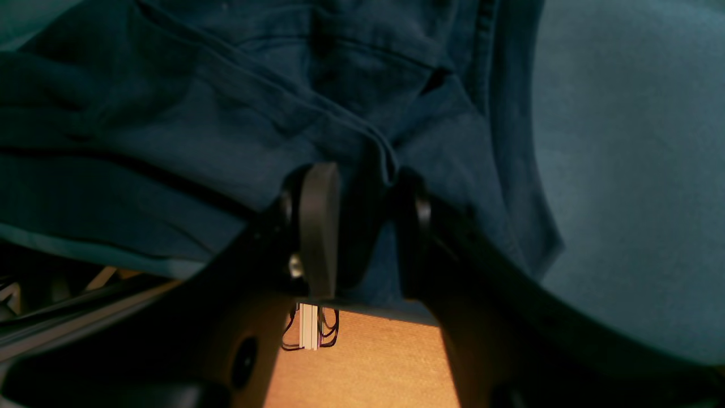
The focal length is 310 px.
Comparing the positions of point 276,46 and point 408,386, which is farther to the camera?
point 408,386

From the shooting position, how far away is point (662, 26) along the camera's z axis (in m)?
0.136

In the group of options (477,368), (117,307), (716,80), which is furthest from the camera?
(117,307)

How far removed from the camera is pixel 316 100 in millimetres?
142

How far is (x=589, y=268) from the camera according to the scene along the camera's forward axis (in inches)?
5.97

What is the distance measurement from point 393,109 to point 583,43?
9.5cm

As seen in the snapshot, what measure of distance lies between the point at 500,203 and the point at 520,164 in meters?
0.025

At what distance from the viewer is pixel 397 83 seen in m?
0.138

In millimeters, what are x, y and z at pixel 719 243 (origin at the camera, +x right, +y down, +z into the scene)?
(164, 18, 139)

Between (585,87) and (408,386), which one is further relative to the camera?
(408,386)

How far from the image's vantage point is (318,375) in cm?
103.7

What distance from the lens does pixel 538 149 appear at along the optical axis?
0.152m

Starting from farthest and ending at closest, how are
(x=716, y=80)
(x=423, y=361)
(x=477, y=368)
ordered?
(x=423, y=361) > (x=716, y=80) > (x=477, y=368)

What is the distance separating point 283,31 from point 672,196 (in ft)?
0.642

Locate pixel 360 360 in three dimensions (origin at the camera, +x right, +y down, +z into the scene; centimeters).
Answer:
(-0.8, 50.8, 100.9)

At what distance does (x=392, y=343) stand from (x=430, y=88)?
100.2cm

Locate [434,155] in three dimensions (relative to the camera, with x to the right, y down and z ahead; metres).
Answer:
(0.031, -0.021, 0.135)

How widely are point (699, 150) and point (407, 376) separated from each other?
3.332 ft

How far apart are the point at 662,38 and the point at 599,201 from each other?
0.253 feet

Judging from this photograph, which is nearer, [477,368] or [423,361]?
[477,368]

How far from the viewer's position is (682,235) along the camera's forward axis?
0.142m

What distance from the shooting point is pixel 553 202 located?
15.2cm

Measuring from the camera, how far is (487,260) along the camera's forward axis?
7.0 centimetres
